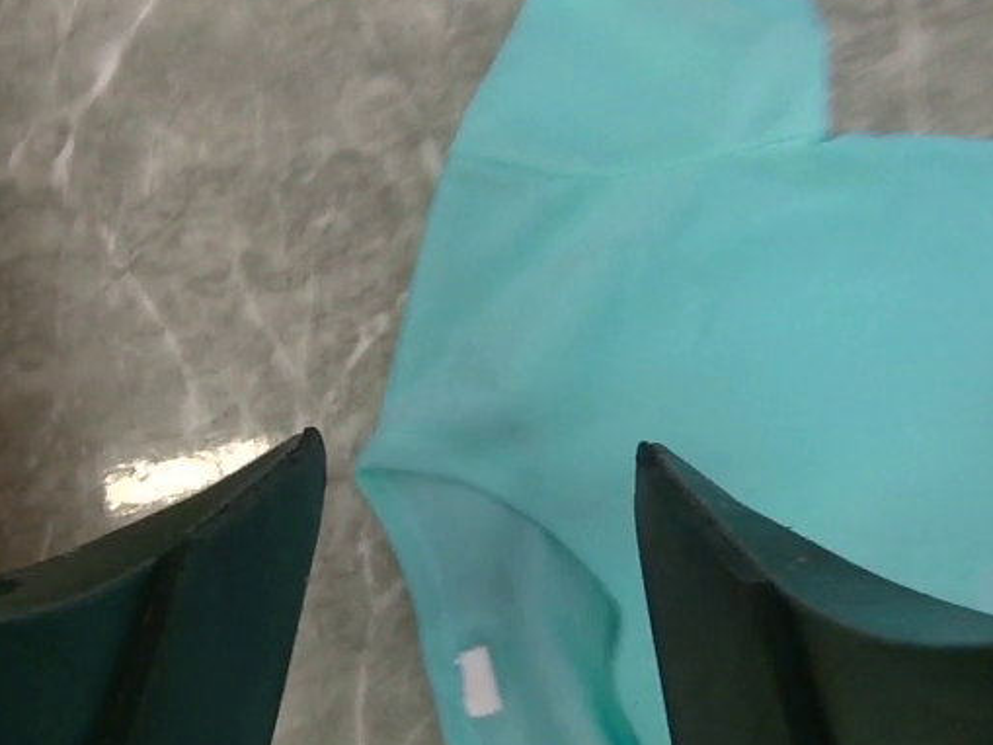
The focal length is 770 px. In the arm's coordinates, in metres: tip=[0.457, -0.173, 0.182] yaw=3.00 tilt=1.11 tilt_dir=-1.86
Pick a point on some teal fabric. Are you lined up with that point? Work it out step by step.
Teal fabric: pixel (876, 330)
Spot straight below the gripper: (383, 492)
Error right in the image ≈ 0.234 m
Error up in the image ≈ 0.083 m
Image right, in the arm's axes = (cos(yaw), sin(yaw)) = (cos(3.00), sin(3.00)) = (-0.990, 0.141)
Image up, in the arm's axes = (-sin(yaw), cos(yaw)) = (-0.141, -0.990)
Move = error right · image right + error up · image up = 0.234 · (-0.990, 0.141) + 0.083 · (-0.141, -0.990) = (-0.243, -0.049) m
Target = tip + move = (0.457, -0.173) + (-0.243, -0.049) = (0.214, -0.222) m
Length of the move = √((-0.243)² + (-0.049)²) = 0.248 m
Lined up (within 0.02 m)? 0.248 ≥ 0.02, so no
